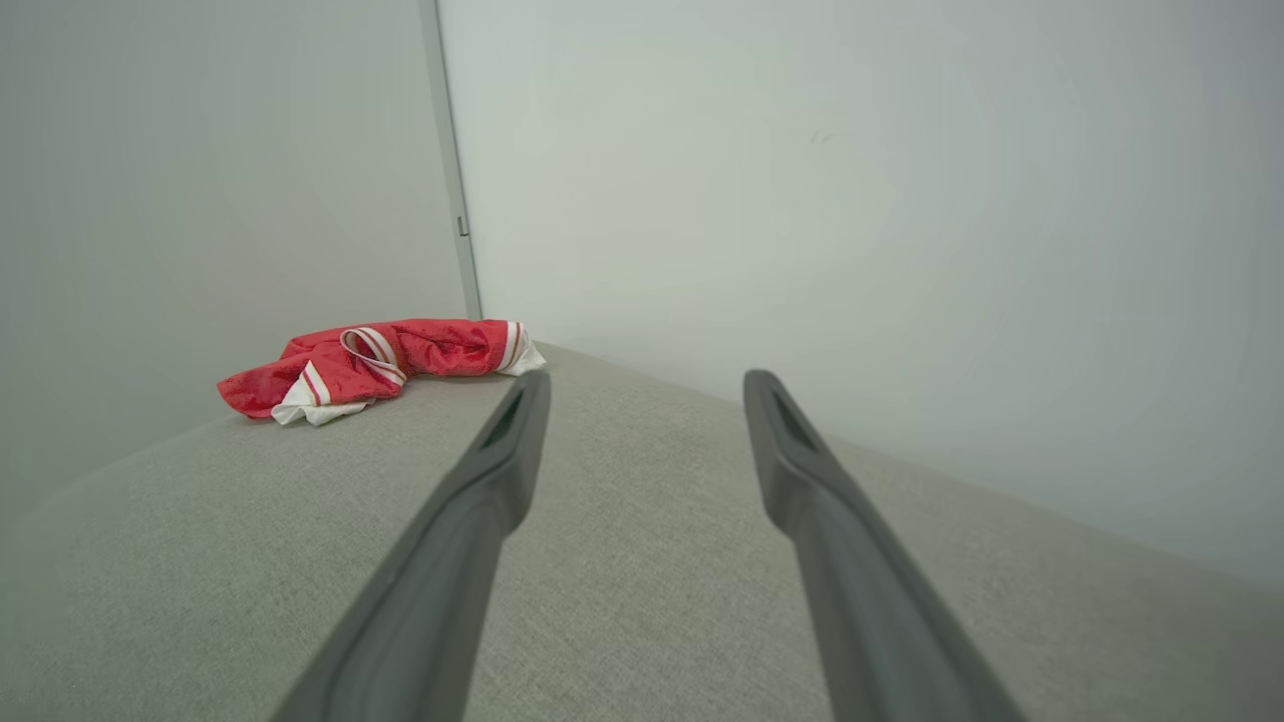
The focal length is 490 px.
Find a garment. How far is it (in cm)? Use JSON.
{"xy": [345, 367], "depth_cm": 47.3}
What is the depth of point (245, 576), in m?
0.28
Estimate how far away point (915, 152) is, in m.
0.47
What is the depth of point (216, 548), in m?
0.30
